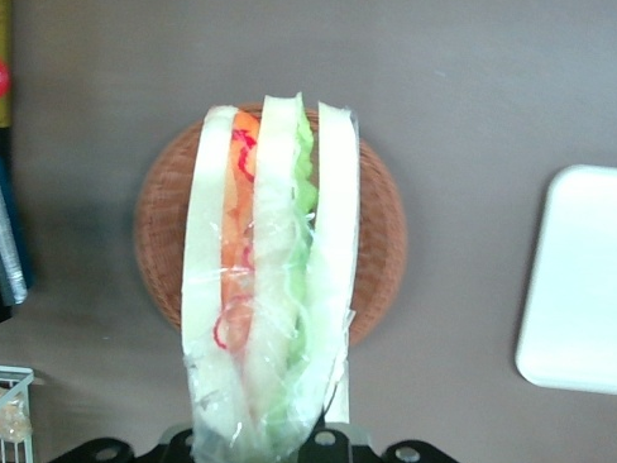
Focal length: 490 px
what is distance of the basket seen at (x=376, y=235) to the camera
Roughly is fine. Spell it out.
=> five hundred fifty-two millimetres
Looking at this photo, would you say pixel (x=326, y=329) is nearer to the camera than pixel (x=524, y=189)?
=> yes
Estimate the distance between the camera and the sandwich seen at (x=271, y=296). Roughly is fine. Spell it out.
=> one hundred twenty millimetres
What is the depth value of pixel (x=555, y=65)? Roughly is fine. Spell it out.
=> five hundred twenty-six millimetres
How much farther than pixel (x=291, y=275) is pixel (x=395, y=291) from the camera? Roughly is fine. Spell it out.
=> four hundred fourteen millimetres
